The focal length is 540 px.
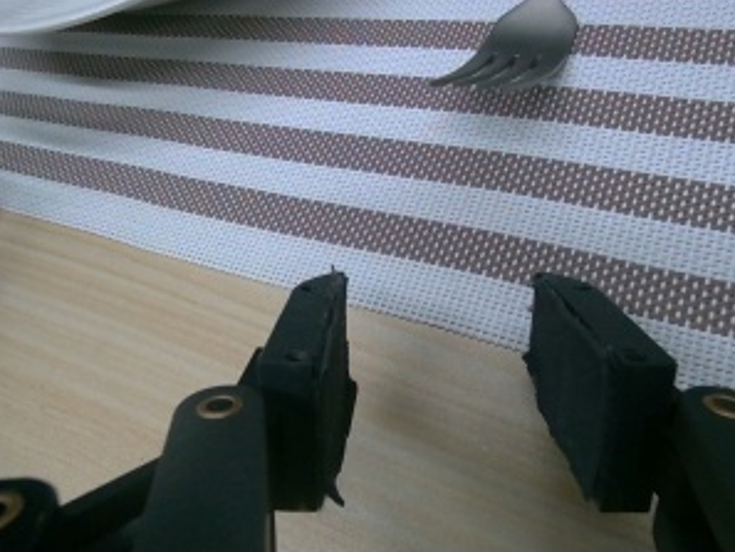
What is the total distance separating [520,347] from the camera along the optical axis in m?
0.11

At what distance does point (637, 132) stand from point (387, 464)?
0.10 metres

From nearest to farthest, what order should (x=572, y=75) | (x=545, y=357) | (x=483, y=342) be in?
(x=545, y=357)
(x=483, y=342)
(x=572, y=75)

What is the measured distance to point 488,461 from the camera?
0.10m

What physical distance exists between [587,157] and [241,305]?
0.09 metres

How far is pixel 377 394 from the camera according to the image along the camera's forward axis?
0.12m

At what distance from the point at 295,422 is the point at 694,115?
4.52 inches

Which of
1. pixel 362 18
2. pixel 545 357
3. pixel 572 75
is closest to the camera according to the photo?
pixel 545 357

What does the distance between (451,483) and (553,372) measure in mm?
37

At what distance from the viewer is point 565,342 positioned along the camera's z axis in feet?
0.26

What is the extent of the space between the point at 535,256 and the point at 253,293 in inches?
2.81

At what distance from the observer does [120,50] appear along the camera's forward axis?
213mm

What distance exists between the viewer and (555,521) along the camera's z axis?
97 millimetres

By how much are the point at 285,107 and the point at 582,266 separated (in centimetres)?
10.2

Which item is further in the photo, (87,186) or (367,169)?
(87,186)

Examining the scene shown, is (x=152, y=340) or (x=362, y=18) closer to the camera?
(x=152, y=340)

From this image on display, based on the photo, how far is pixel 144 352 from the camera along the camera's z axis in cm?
14.5

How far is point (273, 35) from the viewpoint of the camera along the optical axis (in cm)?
18.6

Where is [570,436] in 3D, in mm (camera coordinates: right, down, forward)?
(30, 23, 77)

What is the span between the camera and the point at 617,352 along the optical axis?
0.07m

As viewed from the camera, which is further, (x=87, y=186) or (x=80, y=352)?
(x=87, y=186)

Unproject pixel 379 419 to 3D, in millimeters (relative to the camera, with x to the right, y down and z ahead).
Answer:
(3, 31, 116)

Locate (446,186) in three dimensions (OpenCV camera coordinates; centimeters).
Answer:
(2.0, -2.3, 13.6)
